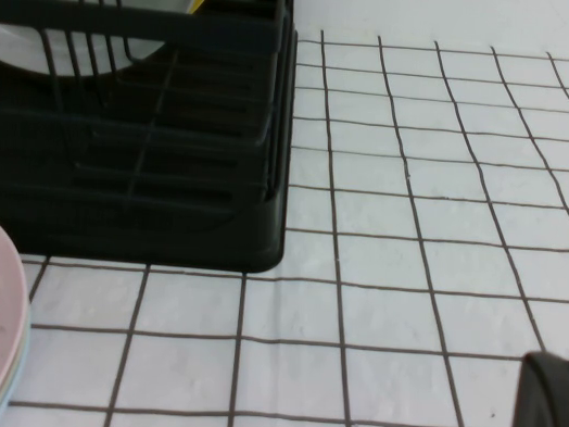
From where the picture was taken, the grey plate at pixel x=25, y=52 is about 46.5cm away.
The spot at x=64, y=148 has a depth from the camera of 41.7cm.
Measured from the camera, the closer of the spot at x=478, y=162 and the spot at x=466, y=254 is the spot at x=466, y=254.
In the comparison between the spot at x=80, y=273 and the spot at x=60, y=71, the closer to the camera is the spot at x=80, y=273.
The depth at the spot at x=110, y=269 is 36.1cm.
The camera is separated from the spot at x=343, y=405 by 31.3cm.
